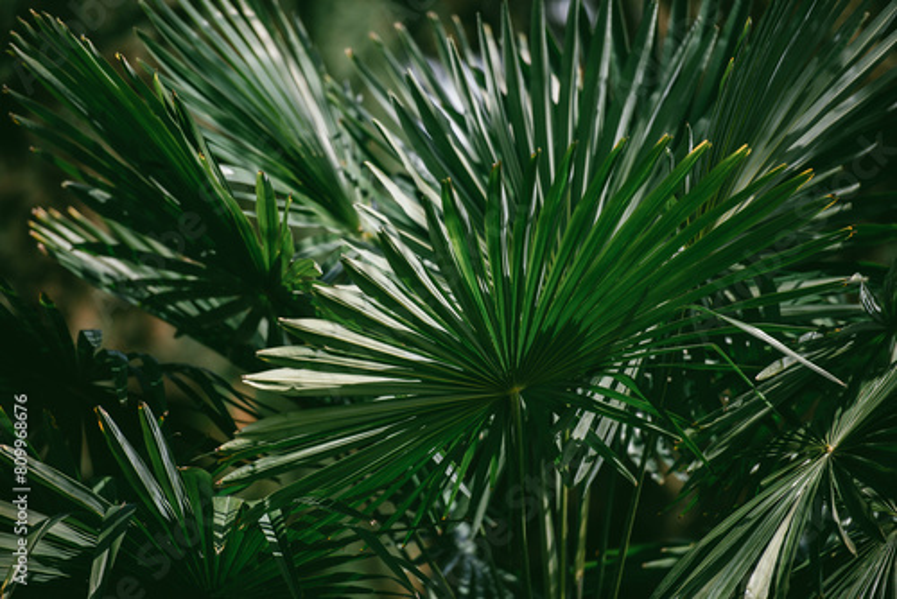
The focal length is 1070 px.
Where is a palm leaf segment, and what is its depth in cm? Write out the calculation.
Position in the image: (499, 325)
Endpoints: (230, 476), (801, 180)
Size in the image = √((801 - 230)² + (476 - 180)²) = 643 px
True size ≈ 62.7 cm
Depth = focal length × true size / size in the image = 1070 × 62.7 / 643 = 104.3 cm
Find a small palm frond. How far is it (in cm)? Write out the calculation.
Position in the image: (156, 199)
Endpoints: (20, 34), (275, 336)
Size in the image = √((275 - 20)² + (336 - 34)²) = 395 px
True size ≈ 47.7 cm
Depth = focal length × true size / size in the image = 1070 × 47.7 / 395 = 129.2 cm
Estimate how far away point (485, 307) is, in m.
1.046
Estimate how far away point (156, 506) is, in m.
1.084
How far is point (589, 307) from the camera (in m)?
1.045
